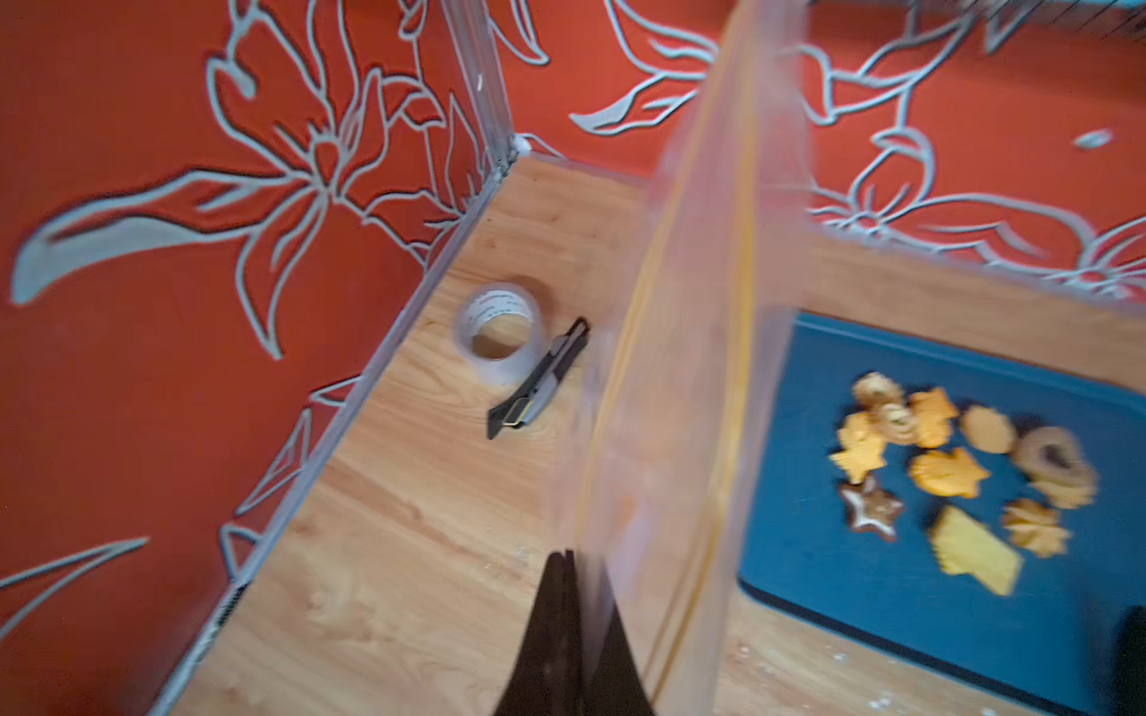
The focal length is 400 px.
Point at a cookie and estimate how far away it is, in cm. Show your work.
Position in the image: (954, 477)
Edges: (909, 469), (989, 474)
Span in the image = sqrt((989 - 909)^2 + (474 - 469)^2) = 80 px
Physical span: about 6.8 cm
Distance = focal length * physical span / span in the image = 400 * 6.8 / 80 = 34.0 cm
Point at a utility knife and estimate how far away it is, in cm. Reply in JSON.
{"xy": [540, 377], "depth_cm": 41.1}
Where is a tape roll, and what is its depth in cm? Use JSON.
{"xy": [500, 333], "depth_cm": 45.2}
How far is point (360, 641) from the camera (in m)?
0.334
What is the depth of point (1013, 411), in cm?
37.9
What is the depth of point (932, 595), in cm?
31.9
